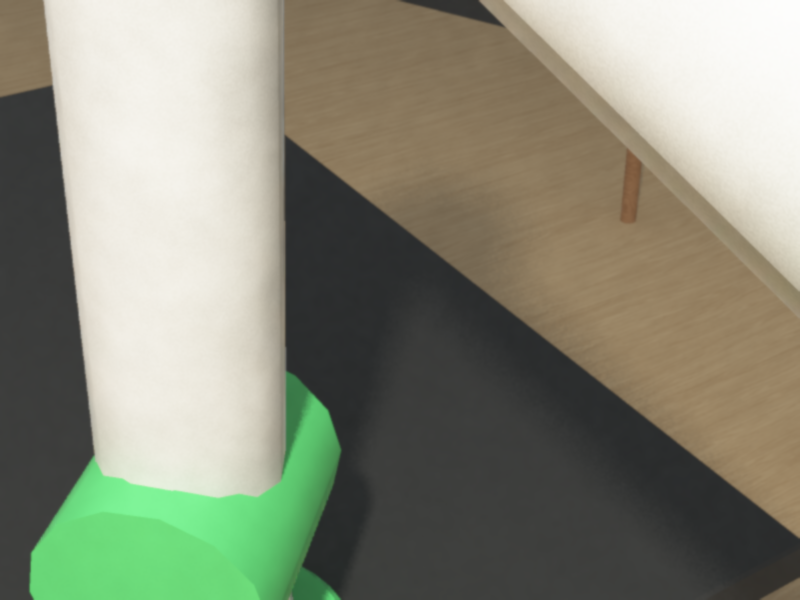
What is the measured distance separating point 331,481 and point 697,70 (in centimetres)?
38.8

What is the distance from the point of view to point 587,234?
2227 millimetres

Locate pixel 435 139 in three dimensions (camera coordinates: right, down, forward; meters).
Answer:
(0.071, -0.323, 2.555)

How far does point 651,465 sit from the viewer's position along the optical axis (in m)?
0.771

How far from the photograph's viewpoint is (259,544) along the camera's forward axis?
511mm

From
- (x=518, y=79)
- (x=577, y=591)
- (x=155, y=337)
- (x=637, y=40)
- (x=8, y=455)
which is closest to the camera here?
(x=637, y=40)

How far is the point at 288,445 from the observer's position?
0.556 m

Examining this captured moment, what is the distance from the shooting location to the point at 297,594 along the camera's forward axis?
638 millimetres

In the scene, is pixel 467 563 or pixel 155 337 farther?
pixel 467 563

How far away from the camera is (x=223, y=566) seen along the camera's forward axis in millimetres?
496

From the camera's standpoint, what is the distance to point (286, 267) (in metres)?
0.970

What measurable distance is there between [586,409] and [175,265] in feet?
1.409

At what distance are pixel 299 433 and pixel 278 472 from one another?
0.034 metres

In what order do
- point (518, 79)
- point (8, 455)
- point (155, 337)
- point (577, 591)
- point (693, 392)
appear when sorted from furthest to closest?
point (518, 79) → point (693, 392) → point (8, 455) → point (577, 591) → point (155, 337)

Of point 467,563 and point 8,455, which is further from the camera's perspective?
point 8,455

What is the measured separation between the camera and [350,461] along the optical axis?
77.8 cm

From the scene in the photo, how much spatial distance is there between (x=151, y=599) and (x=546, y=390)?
38.1 cm

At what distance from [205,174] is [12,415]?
44.8 cm

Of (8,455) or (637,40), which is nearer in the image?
(637,40)

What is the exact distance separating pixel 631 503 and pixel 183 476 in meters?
0.332

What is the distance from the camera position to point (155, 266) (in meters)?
0.445

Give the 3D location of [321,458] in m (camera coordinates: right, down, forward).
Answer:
(-0.036, 0.072, 0.577)

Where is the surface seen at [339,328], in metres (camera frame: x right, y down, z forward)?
(-0.043, 0.020, 0.900)
